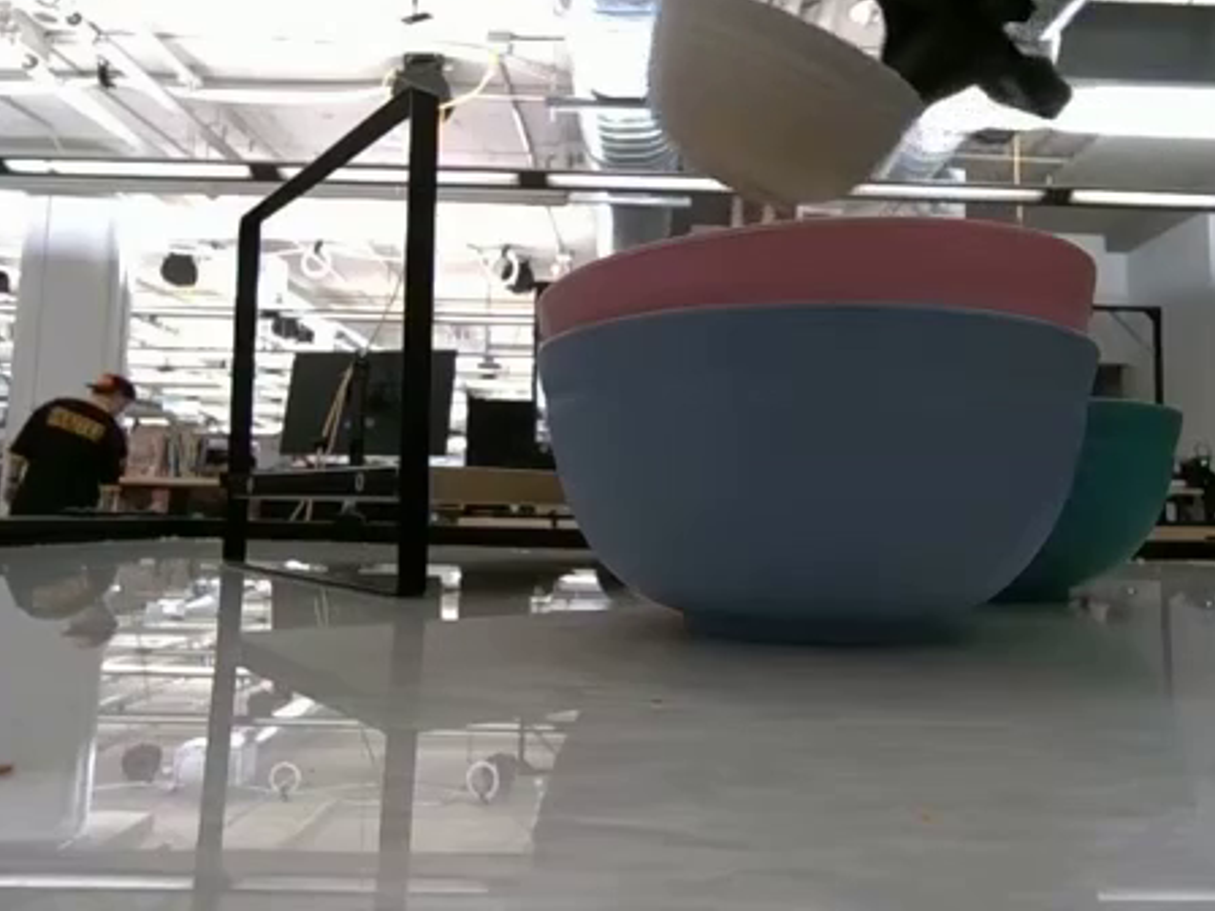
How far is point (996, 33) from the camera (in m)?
0.491
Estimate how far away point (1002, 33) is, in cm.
49.2
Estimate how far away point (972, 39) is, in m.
0.492
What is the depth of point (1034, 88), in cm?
50.4
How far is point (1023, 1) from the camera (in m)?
0.475
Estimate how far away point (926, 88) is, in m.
0.493
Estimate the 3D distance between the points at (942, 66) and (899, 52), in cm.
2.8
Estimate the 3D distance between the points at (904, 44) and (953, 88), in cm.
3.6
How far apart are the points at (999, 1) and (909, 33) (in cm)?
4.9
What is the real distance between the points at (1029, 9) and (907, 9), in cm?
6.5
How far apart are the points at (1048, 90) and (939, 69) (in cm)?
6.7
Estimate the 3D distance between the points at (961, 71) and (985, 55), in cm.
1.4
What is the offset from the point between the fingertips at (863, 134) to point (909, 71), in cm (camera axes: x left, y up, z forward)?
-1.9, 2.5, -2.8
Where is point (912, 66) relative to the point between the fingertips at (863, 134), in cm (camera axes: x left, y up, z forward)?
-1.9, 2.7, -3.1
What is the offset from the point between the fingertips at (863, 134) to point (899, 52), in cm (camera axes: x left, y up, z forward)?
-1.4, 3.7, -2.2
